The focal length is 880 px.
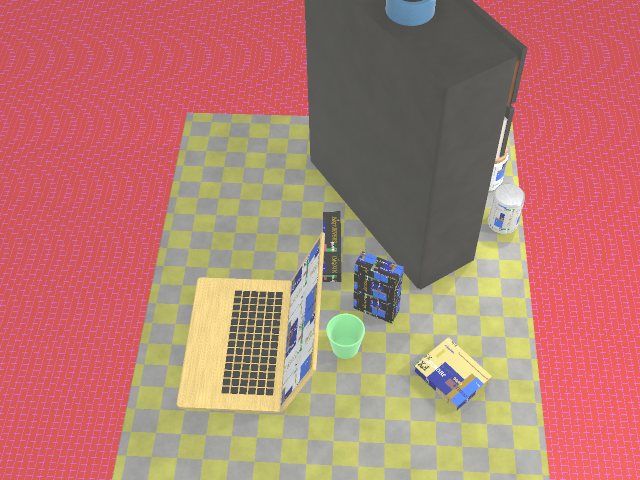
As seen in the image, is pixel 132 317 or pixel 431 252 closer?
pixel 431 252

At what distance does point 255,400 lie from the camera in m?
1.867

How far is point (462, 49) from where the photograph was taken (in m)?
1.594

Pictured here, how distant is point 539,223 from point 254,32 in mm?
1569

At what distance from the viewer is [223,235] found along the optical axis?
214.7cm

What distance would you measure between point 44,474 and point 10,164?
1343 millimetres

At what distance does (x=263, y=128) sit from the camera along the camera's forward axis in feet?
7.747

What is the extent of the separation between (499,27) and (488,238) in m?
0.625

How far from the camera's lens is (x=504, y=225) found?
210.4 centimetres

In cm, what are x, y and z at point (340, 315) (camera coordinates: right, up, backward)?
(4.5, -16.5, -191.6)

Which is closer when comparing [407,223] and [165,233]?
[407,223]

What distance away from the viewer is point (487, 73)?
156.8 centimetres

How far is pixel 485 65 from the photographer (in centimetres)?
156.7

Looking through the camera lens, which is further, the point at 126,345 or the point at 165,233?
the point at 126,345

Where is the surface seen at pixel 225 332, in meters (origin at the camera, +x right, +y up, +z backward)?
(-0.212, -0.208, -1.968)

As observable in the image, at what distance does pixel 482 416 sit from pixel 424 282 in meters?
0.342

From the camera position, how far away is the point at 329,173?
221.0cm

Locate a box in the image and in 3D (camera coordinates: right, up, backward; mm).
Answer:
(452, 373), at (285, -287, -1885)
